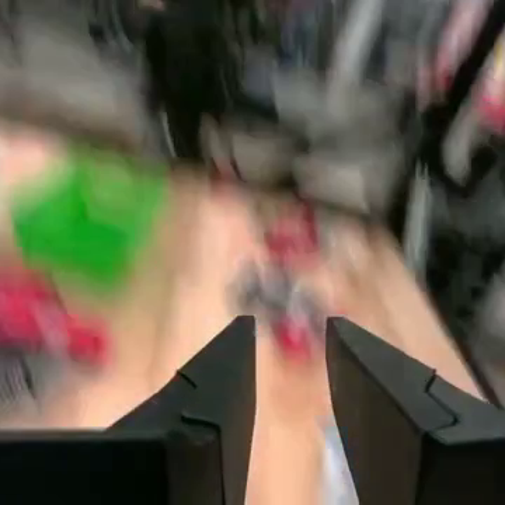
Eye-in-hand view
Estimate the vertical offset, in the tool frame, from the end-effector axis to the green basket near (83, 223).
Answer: Down 7.1 cm.
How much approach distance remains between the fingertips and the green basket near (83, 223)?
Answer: 34.8 cm.
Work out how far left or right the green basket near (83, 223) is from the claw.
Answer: Left 18.2 cm.
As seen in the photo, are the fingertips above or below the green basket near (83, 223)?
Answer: Below.
